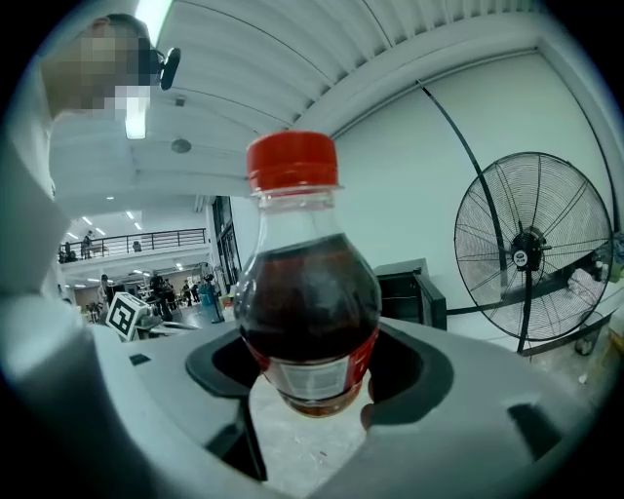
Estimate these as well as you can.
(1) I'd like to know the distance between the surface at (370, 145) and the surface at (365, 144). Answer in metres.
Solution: 0.061 m
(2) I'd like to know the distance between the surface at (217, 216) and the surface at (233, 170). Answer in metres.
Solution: 4.370 m
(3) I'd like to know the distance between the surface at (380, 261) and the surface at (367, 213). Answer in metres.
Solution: 0.503 m
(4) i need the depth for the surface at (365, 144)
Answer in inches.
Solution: 52.2 in
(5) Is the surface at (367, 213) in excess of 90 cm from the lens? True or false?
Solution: true
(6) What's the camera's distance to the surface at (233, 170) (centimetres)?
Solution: 213.3 cm
